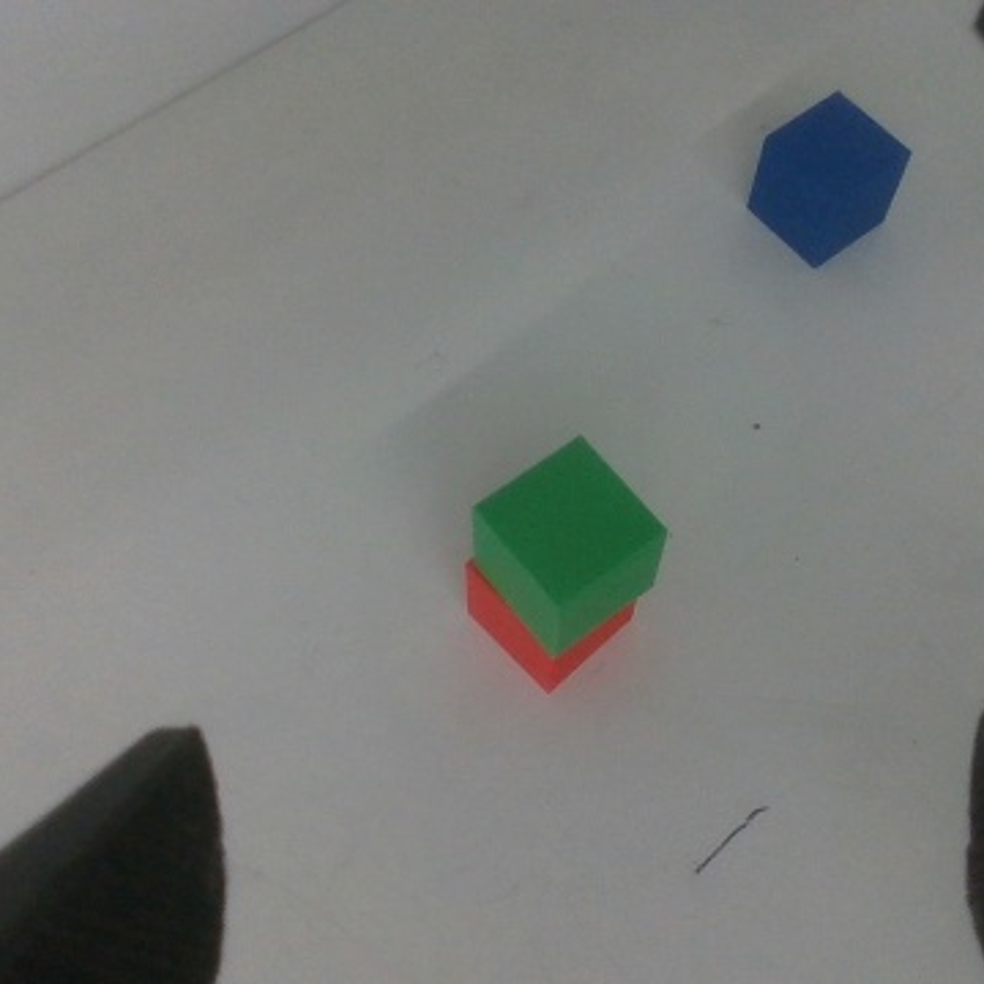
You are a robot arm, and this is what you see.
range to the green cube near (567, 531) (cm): 42.1
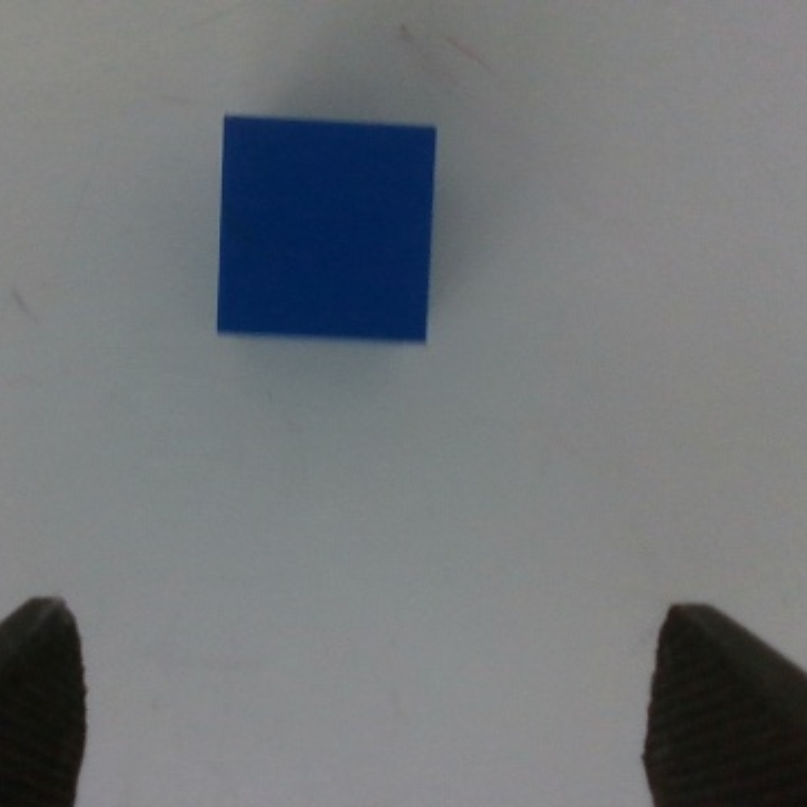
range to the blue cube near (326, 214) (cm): 23.4
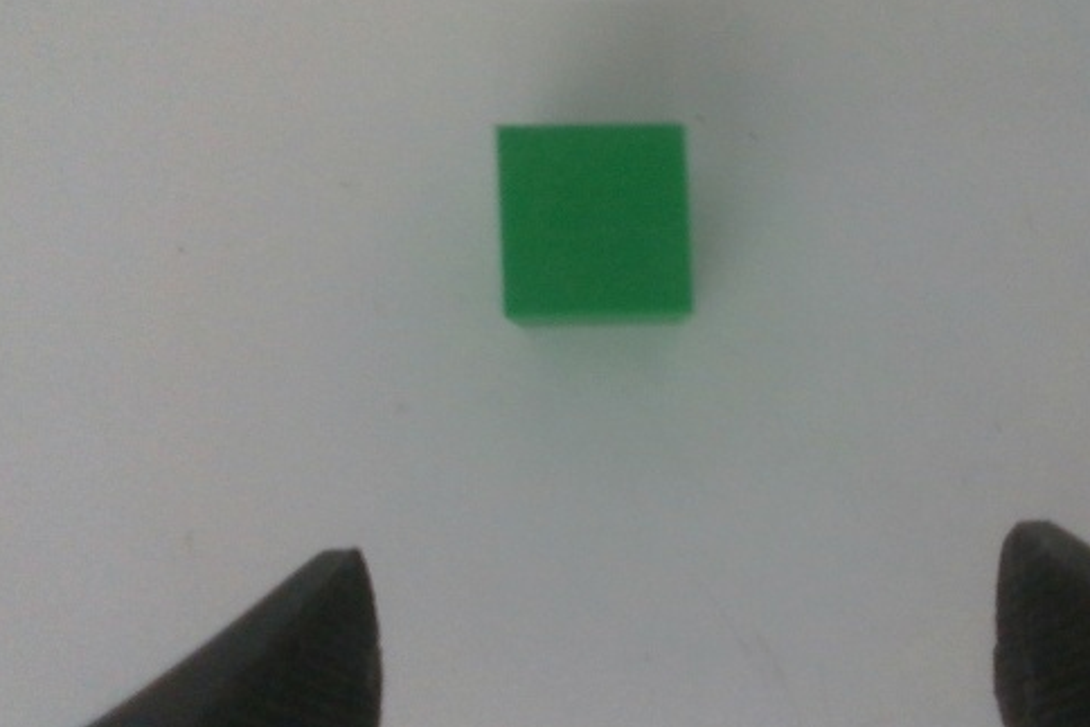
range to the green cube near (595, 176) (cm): 26.4
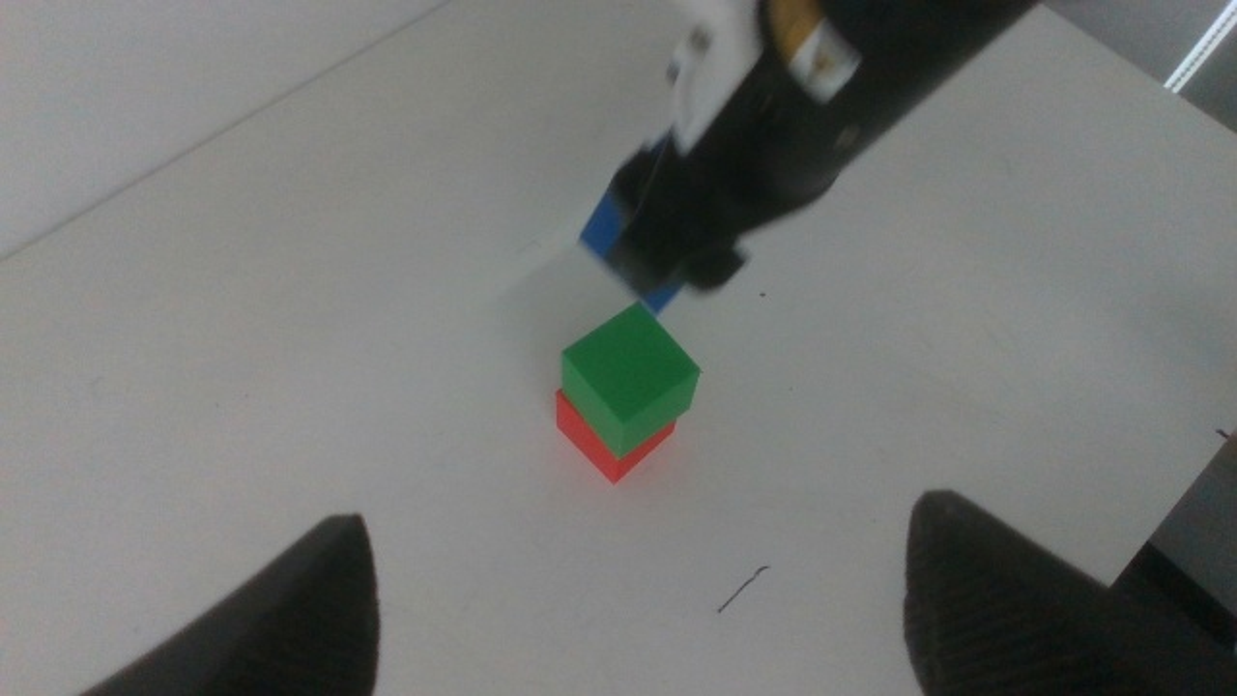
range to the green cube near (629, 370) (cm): 41.5
